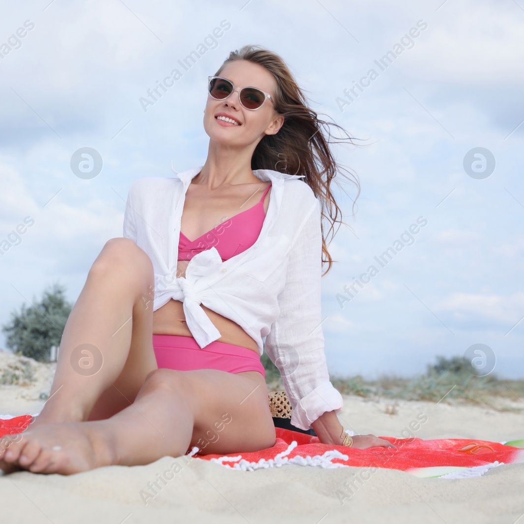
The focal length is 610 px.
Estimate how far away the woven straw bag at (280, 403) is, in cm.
309.0
